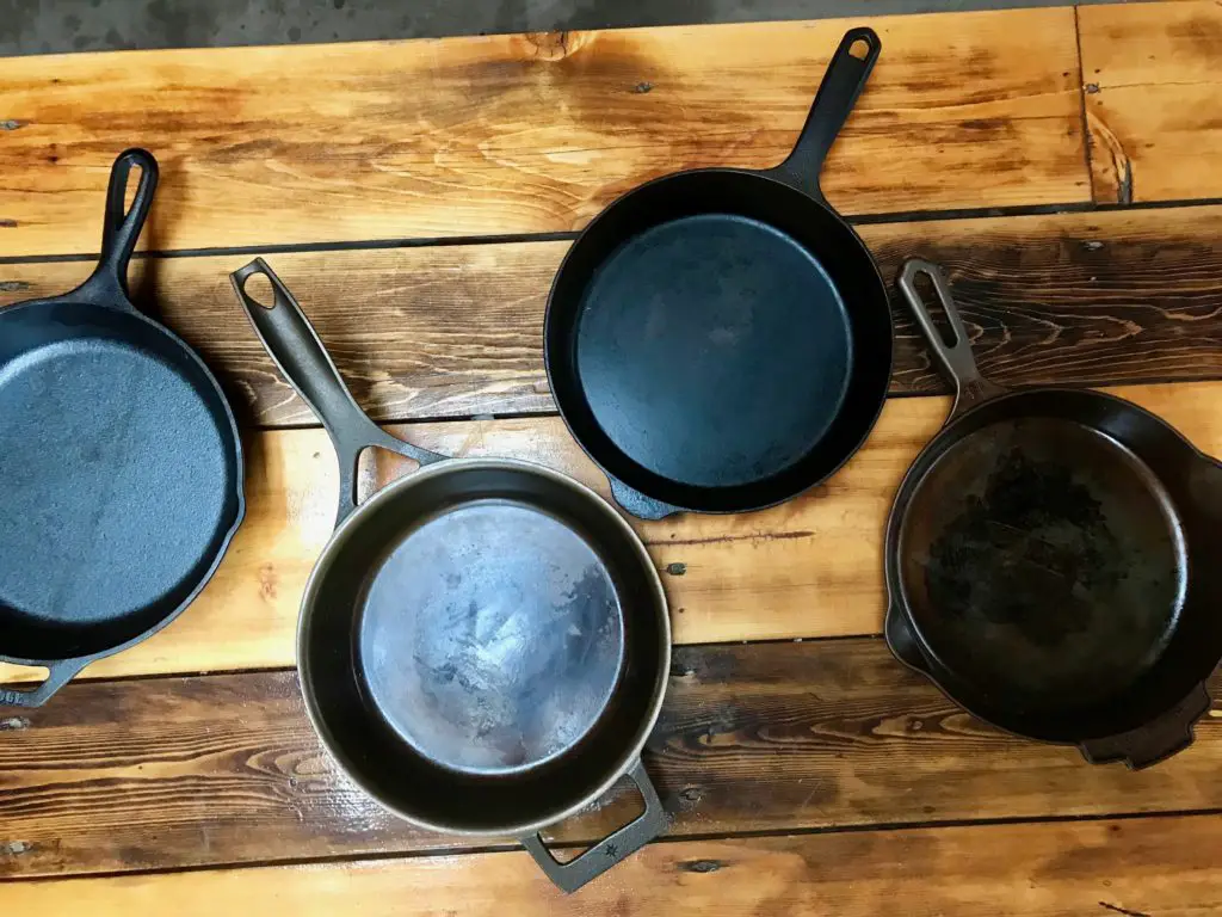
> What's the biggest dimension of the black cast iron skillet at pixel (471, 631)? Round it.
21 in
> How far does the cast iron handle with hanging hole at pixel (318, 380) extend at its longest? Round it.
7 in
> Determine the physical width of the black cast iron skillet at pixel (471, 631). Round it.
11 in
> Looking at the picture, what's the actual width of the pan rim at pixel (457, 468)? Round it.
10 in
